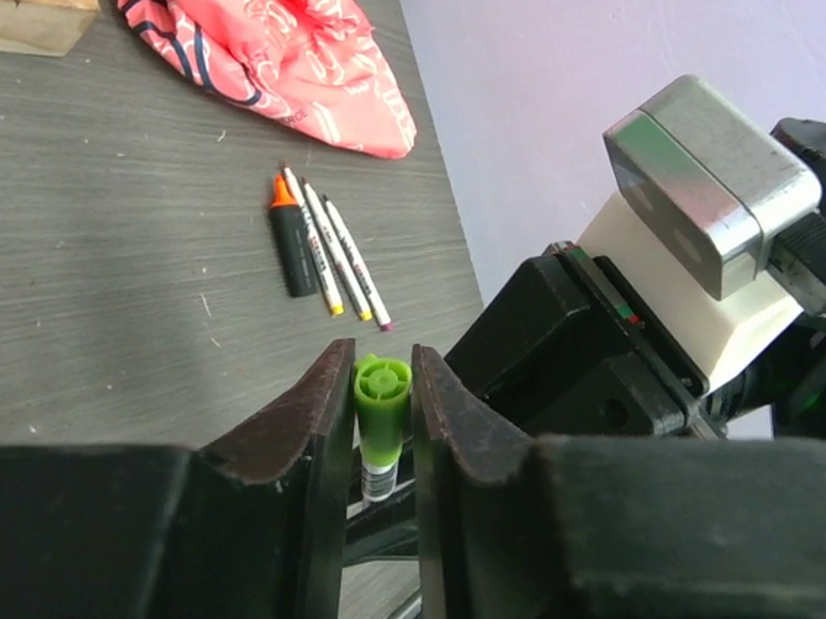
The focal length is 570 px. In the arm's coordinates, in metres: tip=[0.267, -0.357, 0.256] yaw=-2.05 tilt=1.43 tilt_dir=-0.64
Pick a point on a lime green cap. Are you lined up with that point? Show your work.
Lime green cap: pixel (383, 379)
Spot straight below the gripper: (22, 457)
Offset right in the picture ≈ -0.017 m (as if seen from straight overhead; perspective puts the point's pixel right of the landing spot)
Offset up in the picture ≈ -0.015 m (as if seen from straight overhead; perspective puts the point's pixel above the landing spot)
Picture right, in the arm's axes = (cos(yaw), sin(yaw)) = (cos(-2.05), sin(-2.05)) = (-0.461, -0.887)
Picture up, in the arm's axes = (-sin(yaw), cos(yaw)) = (0.887, -0.461)
Move = offset right × picture right + offset up × picture up = -0.017 × (-0.461, -0.887) + (-0.015) × (0.887, -0.461) = (-0.005, 0.022) m
Target = tip + move = (0.267, -0.357) + (-0.005, 0.022) = (0.262, -0.335) m
Length of the move = √((-0.005)² + 0.022²) = 0.023 m
Lined up (within 0.02 m)? 0.023 ≥ 0.02, so no
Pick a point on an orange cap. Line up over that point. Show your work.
Orange cap: pixel (283, 197)
Spot straight below the gripper: (22, 457)
Offset right in the picture ≈ 0.124 m
Offset up in the picture ≈ 0.220 m
Picture right, in the arm's axes = (cos(yaw), sin(yaw)) = (cos(-2.05), sin(-2.05)) = (-0.461, -0.887)
Picture up, in the arm's axes = (-sin(yaw), cos(yaw)) = (0.887, -0.461)
Move = offset right × picture right + offset up × picture up = 0.124 × (-0.461, -0.887) + 0.220 × (0.887, -0.461) = (0.138, -0.211) m
Target = tip + move = (0.267, -0.357) + (0.138, -0.211) = (0.405, -0.568) m
Length of the move = √(0.138² + (-0.211)²) = 0.252 m
Lined up to begin with (within 0.02 m)? 0.252 ≥ 0.02, so no
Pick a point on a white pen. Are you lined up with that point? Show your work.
White pen: pixel (380, 313)
Spot straight below the gripper: (22, 457)
Offset right in the picture ≈ 0.250 m
Offset up in the picture ≈ 0.165 m
Picture right, in the arm's axes = (cos(yaw), sin(yaw)) = (cos(-2.05), sin(-2.05)) = (-0.461, -0.887)
Picture up, in the arm's axes = (-sin(yaw), cos(yaw)) = (0.887, -0.461)
Move = offset right × picture right + offset up × picture up = 0.250 × (-0.461, -0.887) + 0.165 × (0.887, -0.461) = (0.031, -0.298) m
Target = tip + move = (0.267, -0.357) + (0.031, -0.298) = (0.298, -0.655) m
Length of the move = √(0.031² + (-0.298)²) = 0.300 m
Lined up (within 0.02 m)? 0.300 ≥ 0.02, so no
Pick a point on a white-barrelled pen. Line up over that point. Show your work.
White-barrelled pen: pixel (332, 294)
Spot straight below the gripper: (22, 457)
Offset right in the picture ≈ 0.189 m
Offset up in the picture ≈ 0.160 m
Picture right, in the arm's axes = (cos(yaw), sin(yaw)) = (cos(-2.05), sin(-2.05)) = (-0.461, -0.887)
Picture up, in the arm's axes = (-sin(yaw), cos(yaw)) = (0.887, -0.461)
Move = offset right × picture right + offset up × picture up = 0.189 × (-0.461, -0.887) + 0.160 × (0.887, -0.461) = (0.055, -0.241) m
Target = tip + move = (0.267, -0.357) + (0.055, -0.241) = (0.322, -0.598) m
Length of the move = √(0.055² + (-0.241)²) = 0.247 m
Lined up to begin with (within 0.02 m)? 0.247 ≥ 0.02, so no
